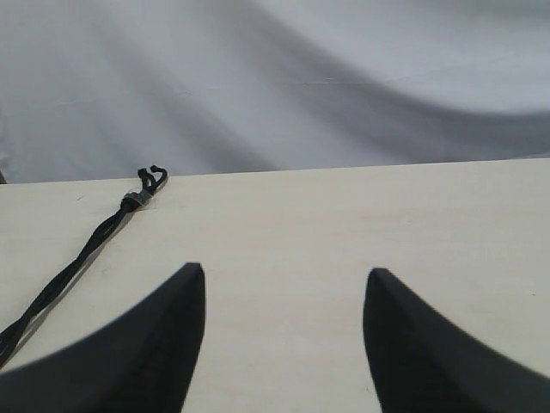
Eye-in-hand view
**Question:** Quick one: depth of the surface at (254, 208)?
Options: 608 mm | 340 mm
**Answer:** 608 mm

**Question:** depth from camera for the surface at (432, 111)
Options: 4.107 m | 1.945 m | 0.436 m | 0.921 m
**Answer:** 0.921 m

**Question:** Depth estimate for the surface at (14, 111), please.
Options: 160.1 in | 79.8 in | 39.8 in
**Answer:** 39.8 in

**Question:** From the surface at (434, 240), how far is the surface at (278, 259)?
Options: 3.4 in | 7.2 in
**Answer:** 7.2 in

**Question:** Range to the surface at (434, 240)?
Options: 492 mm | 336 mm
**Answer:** 492 mm

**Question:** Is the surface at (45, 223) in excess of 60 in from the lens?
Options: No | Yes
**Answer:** No

